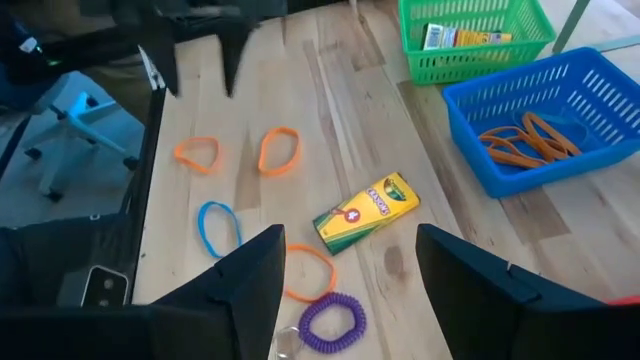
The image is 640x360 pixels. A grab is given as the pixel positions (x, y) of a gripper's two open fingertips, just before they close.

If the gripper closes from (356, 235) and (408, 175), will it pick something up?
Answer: No

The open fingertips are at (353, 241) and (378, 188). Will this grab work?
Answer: No

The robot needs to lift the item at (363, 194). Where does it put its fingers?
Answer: [[349, 191], [384, 239]]

